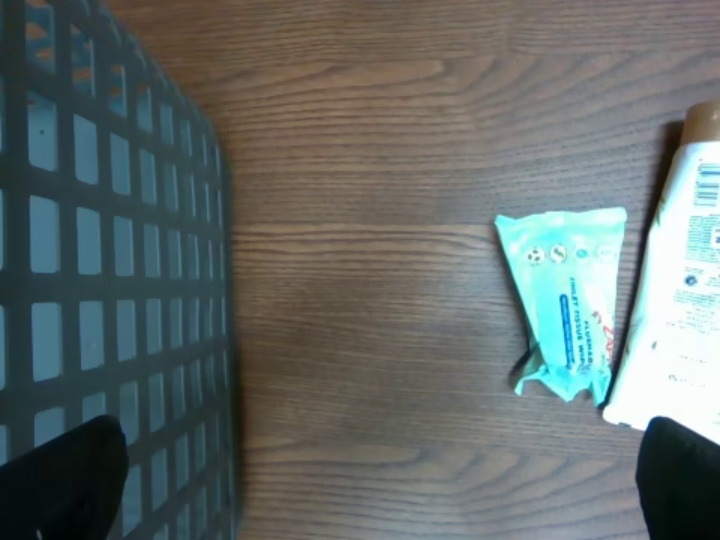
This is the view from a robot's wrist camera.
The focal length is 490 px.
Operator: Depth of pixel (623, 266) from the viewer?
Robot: 33.1 cm
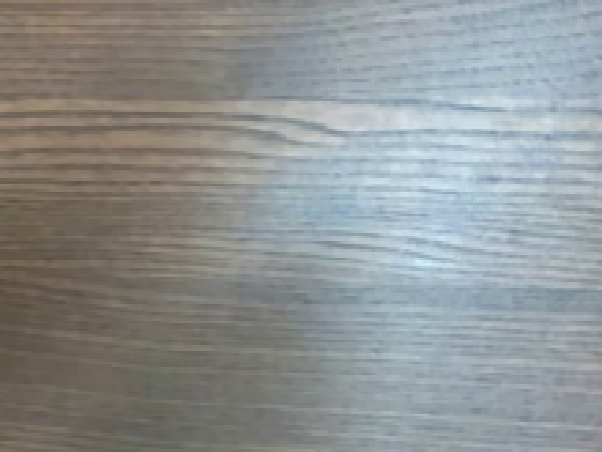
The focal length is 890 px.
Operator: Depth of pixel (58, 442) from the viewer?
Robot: 35.4 cm
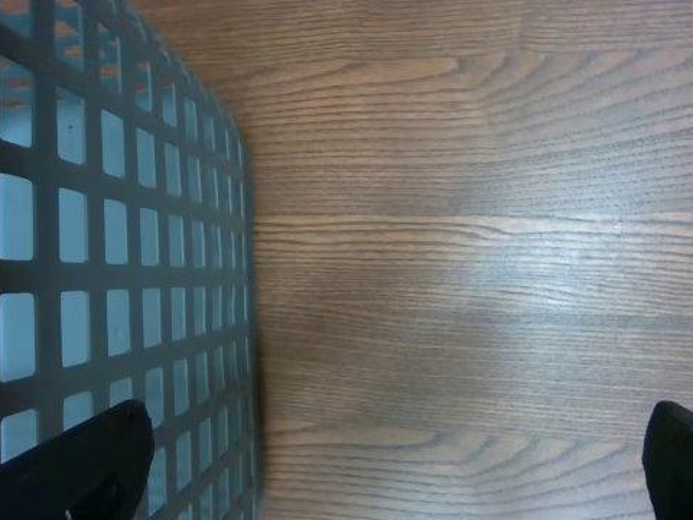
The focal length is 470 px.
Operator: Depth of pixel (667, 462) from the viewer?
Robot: 8.0 cm
